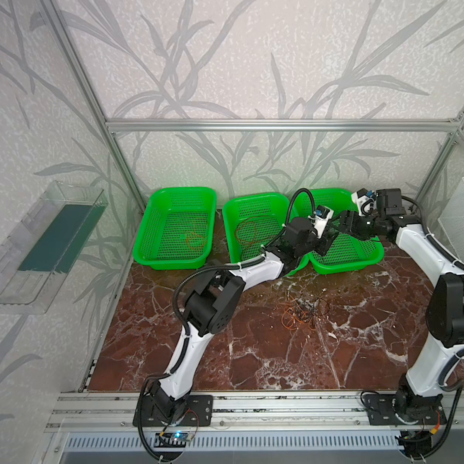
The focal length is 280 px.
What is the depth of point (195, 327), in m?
0.59
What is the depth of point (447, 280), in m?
0.50
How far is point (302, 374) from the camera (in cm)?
81.5
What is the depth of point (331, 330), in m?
0.90
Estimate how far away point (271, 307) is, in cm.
94.4
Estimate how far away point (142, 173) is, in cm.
113.1
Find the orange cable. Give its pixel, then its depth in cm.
(193, 238), 112.8 cm
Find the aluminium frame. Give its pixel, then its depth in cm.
(459, 124), 95.5 cm
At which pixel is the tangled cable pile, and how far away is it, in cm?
(298, 309), 93.0 cm
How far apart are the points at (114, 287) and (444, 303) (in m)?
1.04
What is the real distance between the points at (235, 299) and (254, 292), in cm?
42.8
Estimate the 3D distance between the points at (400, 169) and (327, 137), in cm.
35.3
